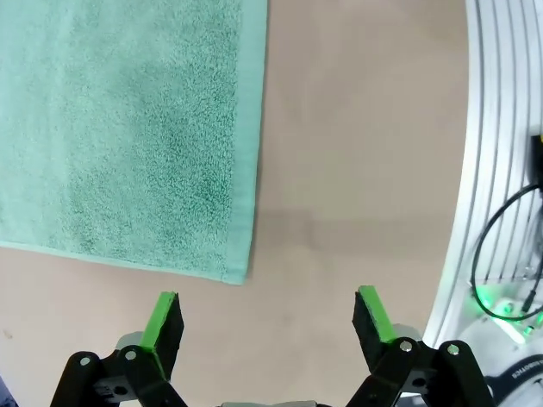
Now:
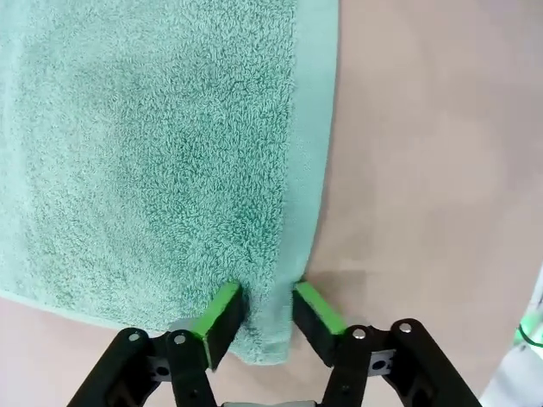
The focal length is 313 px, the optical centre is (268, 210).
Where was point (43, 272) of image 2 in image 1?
[72, 226]
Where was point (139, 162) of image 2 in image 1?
[144, 149]
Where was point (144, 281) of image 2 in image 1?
[143, 227]
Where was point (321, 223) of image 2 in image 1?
[256, 186]
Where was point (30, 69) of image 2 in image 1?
[70, 86]
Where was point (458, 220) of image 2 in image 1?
[355, 186]
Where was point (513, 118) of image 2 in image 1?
[399, 112]
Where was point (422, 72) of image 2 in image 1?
[321, 86]
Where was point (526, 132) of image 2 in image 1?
[413, 121]
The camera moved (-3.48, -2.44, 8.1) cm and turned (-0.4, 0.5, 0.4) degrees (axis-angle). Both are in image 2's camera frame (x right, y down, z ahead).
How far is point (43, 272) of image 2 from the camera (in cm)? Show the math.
Same point in image 1: (72, 226)
Lens distortion: too large to triangulate
Depth ≈ 15.7 cm
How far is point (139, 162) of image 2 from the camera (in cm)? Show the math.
Same point in image 1: (144, 149)
Lens distortion: too large to triangulate
Depth ≈ 13.5 cm
